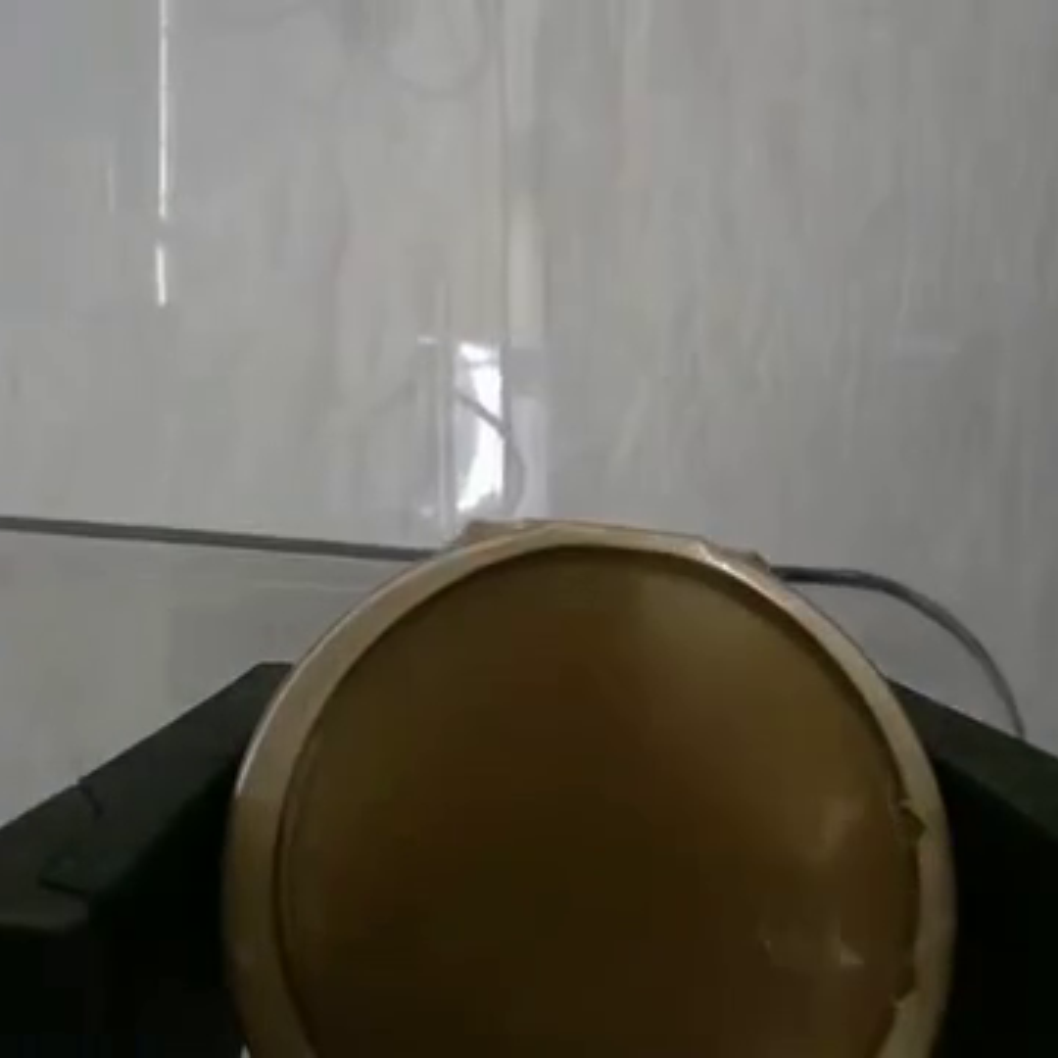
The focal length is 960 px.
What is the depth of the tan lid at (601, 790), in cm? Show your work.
Actual span ≈ 5.7 cm
Endpoints: (239, 790), (933, 790)
Span in pixels = 933 - 239 = 694 px
Distance = focal length × actual span / span in pixels = 960 × 5.7 / 694 = 7.9 cm
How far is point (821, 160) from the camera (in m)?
0.251
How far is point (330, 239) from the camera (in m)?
0.234
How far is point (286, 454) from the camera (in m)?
0.231
